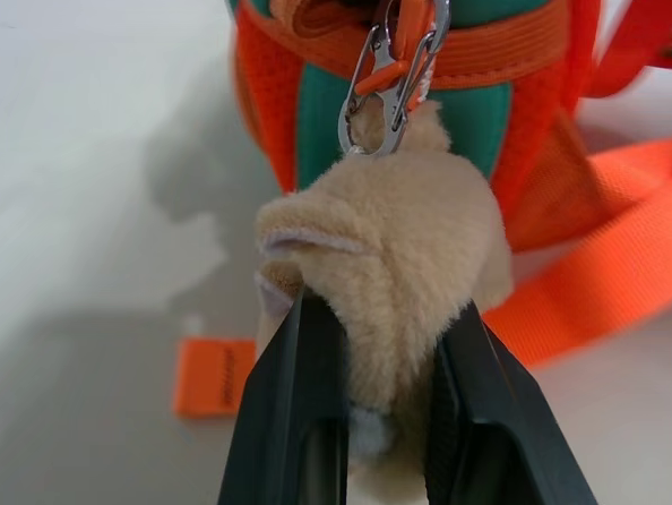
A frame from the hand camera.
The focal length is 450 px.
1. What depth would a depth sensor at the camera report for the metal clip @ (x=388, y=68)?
approx. 86 mm
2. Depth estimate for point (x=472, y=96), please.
approx. 104 mm
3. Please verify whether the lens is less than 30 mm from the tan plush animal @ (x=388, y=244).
nope
